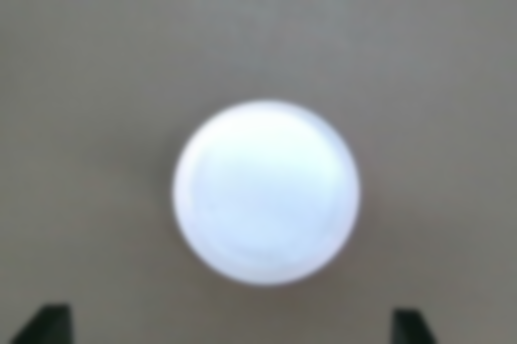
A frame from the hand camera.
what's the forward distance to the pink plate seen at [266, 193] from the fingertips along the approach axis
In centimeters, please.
39.0
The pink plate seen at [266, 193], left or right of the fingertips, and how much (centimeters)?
right: 0.7
